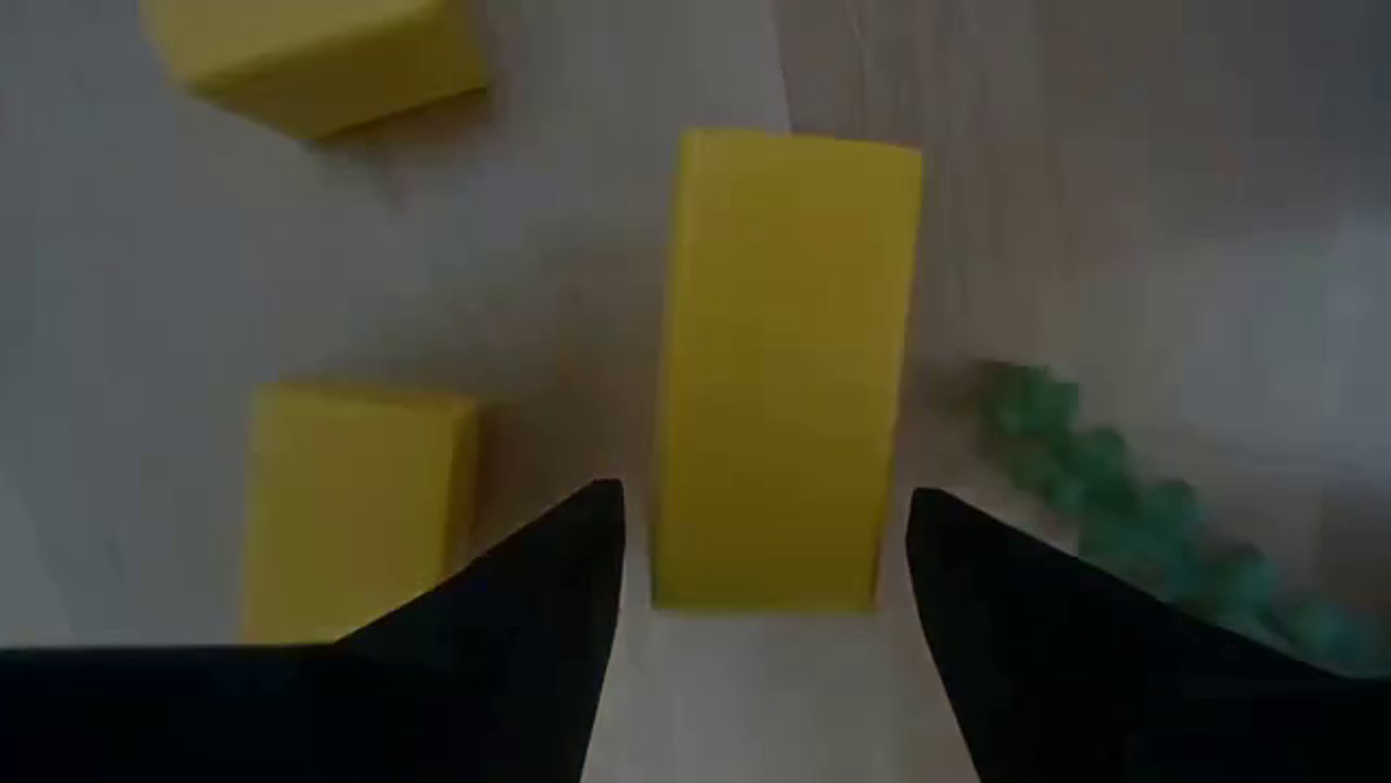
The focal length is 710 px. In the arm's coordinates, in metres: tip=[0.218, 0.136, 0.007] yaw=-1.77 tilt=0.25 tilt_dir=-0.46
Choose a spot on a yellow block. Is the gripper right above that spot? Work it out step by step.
Yellow block: pixel (794, 205)
Spot straight below the gripper: (770, 514)
Error right in the image ≈ -0.002 m
Error up in the image ≈ 0.044 m
Image right, in the arm's axes = (cos(yaw), sin(yaw)) = (cos(-1.77), sin(-1.77)) = (-0.198, -0.980)
Image up, in the arm's axes = (-sin(yaw), cos(yaw)) = (0.980, -0.198)
Move = error right × image right + error up × image up = -0.002 × (-0.198, -0.980) + 0.044 × (0.980, -0.198) = (0.044, -0.007) m
Target = tip + move = (0.218, 0.136) + (0.044, -0.007) = (0.262, 0.129) m
Length of the move = √(0.044² + (-0.007)²) = 0.045 m
Lined up (within 0.02 m)? 0.045 ≥ 0.02, so no
